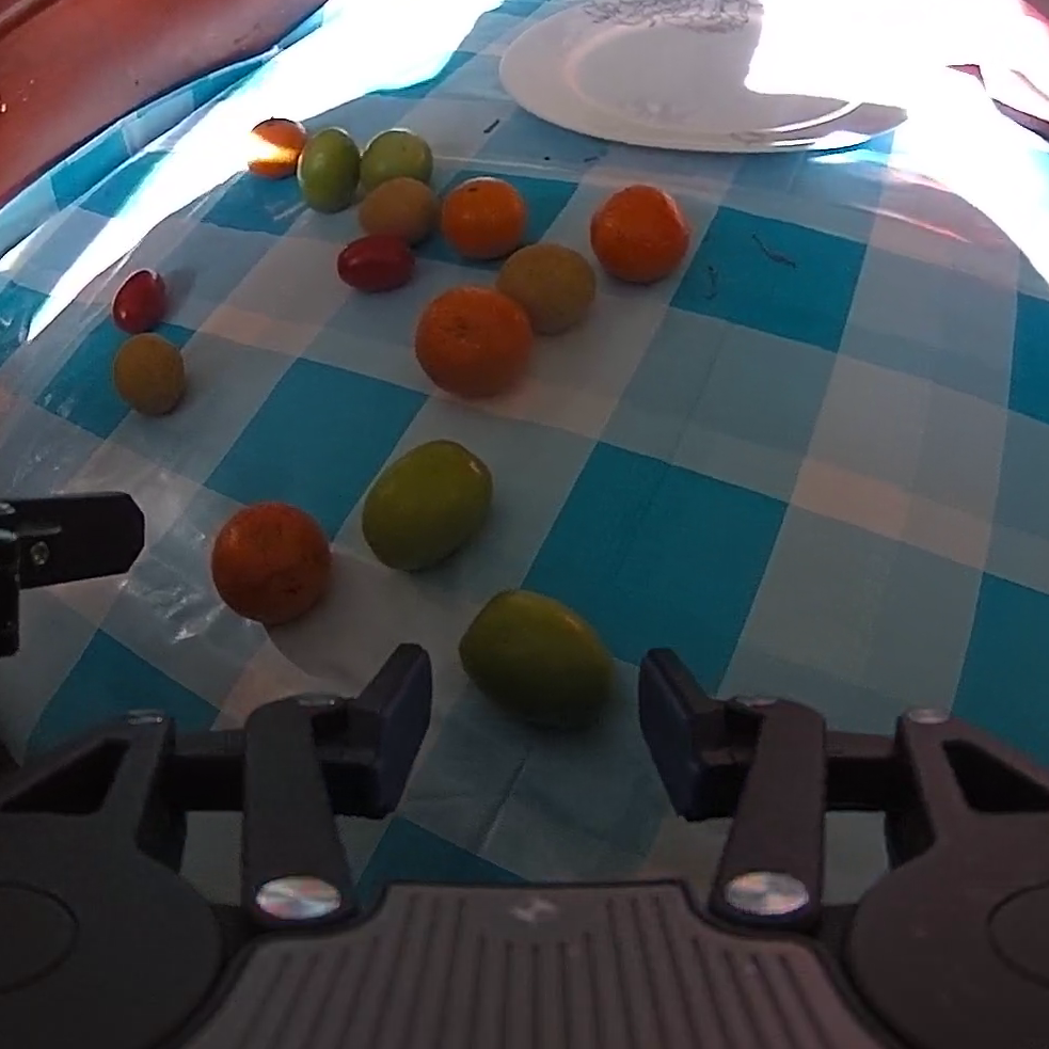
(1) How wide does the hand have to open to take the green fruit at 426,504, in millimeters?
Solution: around 36 mm
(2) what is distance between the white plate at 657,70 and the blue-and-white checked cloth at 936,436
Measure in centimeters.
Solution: around 23.5 cm
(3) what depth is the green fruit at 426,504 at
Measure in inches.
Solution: around 7.7 in
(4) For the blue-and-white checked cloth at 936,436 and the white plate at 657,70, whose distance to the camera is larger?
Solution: the white plate
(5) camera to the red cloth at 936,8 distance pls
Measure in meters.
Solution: around 0.336 m
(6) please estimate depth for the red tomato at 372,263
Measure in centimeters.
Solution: around 26.9 cm
